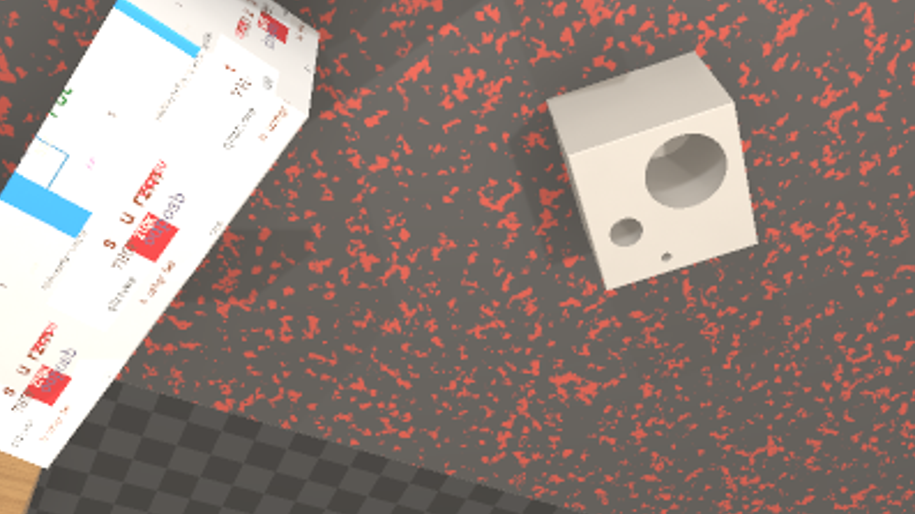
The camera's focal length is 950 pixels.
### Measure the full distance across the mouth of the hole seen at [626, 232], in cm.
1.4

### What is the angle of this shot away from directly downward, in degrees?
33

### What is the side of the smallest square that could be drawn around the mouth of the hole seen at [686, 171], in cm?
3.5

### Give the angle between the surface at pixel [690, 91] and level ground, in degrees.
90

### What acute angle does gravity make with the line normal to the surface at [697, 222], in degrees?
0

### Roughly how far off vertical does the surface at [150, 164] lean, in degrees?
90

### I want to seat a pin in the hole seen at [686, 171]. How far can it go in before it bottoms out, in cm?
4.7

